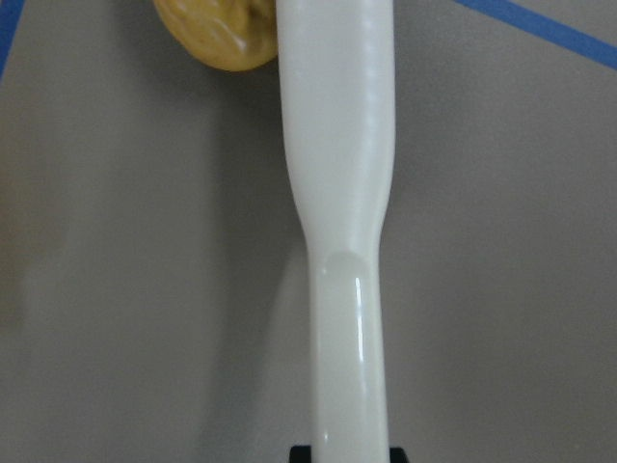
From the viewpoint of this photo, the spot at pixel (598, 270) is 239 mm away.
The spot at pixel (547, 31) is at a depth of 223 mm.
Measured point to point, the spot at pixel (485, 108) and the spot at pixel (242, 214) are 134 mm apart.
